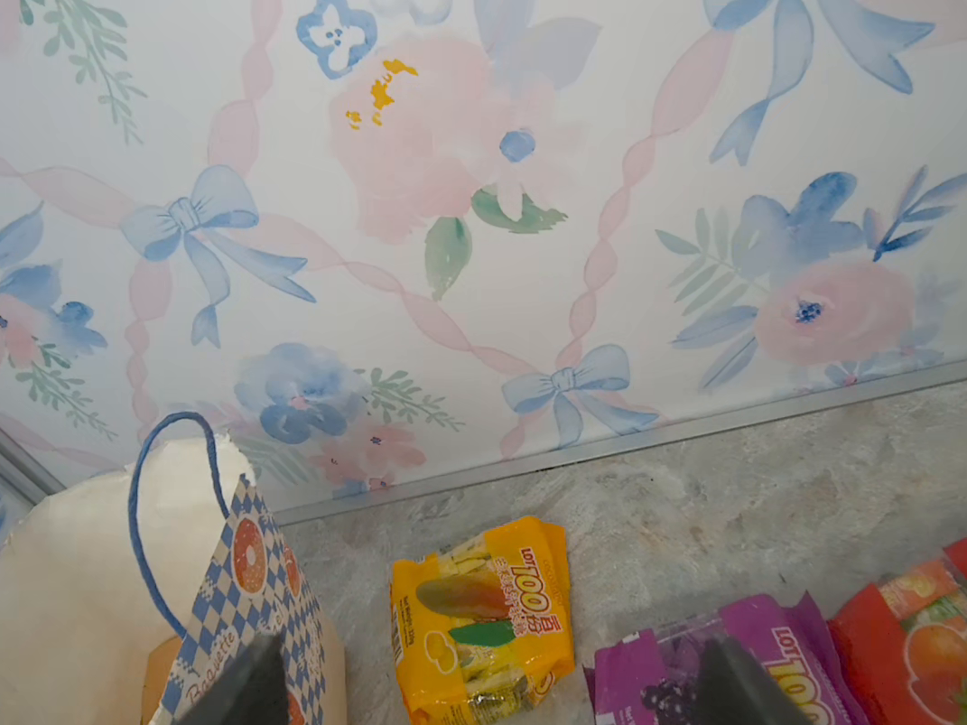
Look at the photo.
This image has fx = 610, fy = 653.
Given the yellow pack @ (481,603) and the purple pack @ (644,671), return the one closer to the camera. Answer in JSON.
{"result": "purple pack"}

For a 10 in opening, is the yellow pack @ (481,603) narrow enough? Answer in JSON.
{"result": true}

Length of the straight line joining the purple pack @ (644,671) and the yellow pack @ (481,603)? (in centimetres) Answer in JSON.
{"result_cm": 15.5}

